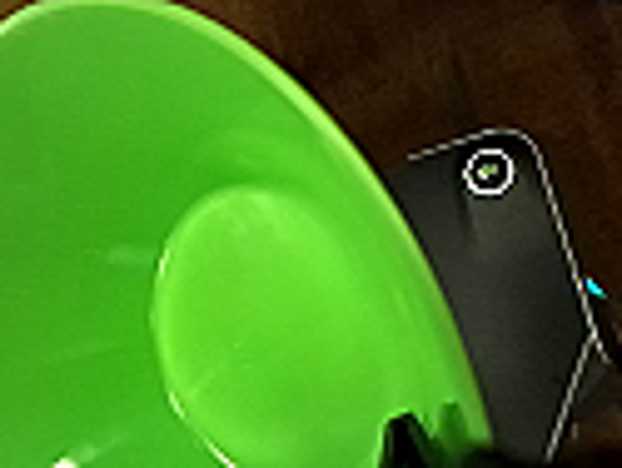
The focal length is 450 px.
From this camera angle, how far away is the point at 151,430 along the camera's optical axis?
185mm

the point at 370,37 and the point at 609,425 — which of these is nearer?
the point at 609,425

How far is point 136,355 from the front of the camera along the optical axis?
0.19 meters

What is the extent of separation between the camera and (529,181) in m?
0.47

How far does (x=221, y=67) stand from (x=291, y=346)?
100mm

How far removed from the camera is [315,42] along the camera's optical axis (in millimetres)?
988

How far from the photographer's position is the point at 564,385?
16.54 inches

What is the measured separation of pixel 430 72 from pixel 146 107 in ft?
2.57

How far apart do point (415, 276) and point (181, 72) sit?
0.308ft

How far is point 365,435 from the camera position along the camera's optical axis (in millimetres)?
153

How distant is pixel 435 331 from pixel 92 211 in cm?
14.3

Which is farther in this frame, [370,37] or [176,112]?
[370,37]

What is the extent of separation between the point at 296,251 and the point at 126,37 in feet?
0.28

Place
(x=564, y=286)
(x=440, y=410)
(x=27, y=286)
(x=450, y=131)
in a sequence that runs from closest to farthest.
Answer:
(x=440, y=410), (x=27, y=286), (x=564, y=286), (x=450, y=131)

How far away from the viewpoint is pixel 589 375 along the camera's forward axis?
16.32 inches

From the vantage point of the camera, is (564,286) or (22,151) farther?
(564,286)

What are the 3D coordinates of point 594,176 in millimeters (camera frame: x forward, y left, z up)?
(682, -454, 92)

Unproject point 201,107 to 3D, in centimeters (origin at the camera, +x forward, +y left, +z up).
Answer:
(14.8, 3.5, 4.1)

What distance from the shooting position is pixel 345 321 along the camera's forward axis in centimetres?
15.9

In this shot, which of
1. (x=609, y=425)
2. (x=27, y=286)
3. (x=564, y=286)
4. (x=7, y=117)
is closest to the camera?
(x=7, y=117)

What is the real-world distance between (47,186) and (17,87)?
3.7 cm

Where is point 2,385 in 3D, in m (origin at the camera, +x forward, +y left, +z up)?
(0.182, 0.116, -0.058)

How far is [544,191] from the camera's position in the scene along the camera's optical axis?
0.46m
